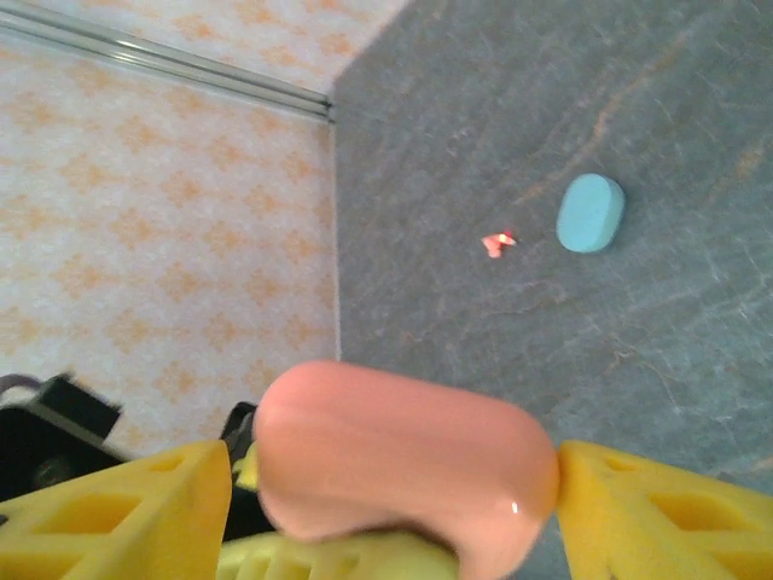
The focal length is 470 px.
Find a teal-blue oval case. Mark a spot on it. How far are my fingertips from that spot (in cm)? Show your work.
Where the fingertips would meet: at (393, 463), depth ~ 9.3 cm
Teal-blue oval case: at (591, 213), depth ~ 35.2 cm
Ahead = object depth - fingertip depth = 35.2 - 9.3 = 25.9 cm
Right of the fingertips ~ 14.9 cm
Down from the fingertips ~ -9.0 cm
Total distance = sqrt(ahead**2 + right**2 + down**2) = sqrt(25.9**2 + 14.9**2 + (-9.0)**2) = 31.2 cm
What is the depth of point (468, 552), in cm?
8.6
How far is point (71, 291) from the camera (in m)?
0.61
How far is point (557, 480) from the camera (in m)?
0.09
